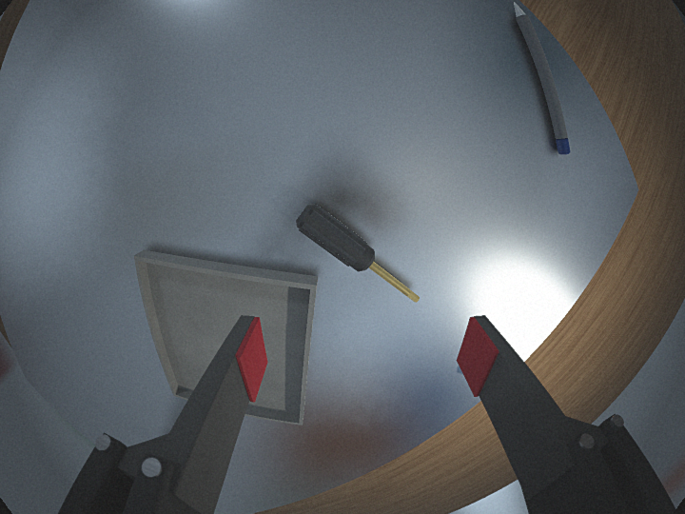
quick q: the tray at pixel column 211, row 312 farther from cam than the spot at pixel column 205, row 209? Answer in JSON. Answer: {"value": true}
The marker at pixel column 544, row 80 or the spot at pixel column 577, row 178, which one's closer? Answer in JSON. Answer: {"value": "marker at pixel column 544, row 80"}
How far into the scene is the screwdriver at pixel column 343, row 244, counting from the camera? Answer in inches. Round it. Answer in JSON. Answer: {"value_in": 6}
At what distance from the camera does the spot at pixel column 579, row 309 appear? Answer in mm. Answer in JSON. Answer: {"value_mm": 1072}
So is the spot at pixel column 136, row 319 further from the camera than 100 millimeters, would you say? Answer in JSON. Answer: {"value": true}
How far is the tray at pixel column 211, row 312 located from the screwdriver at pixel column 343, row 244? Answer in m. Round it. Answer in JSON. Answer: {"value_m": 0.13}
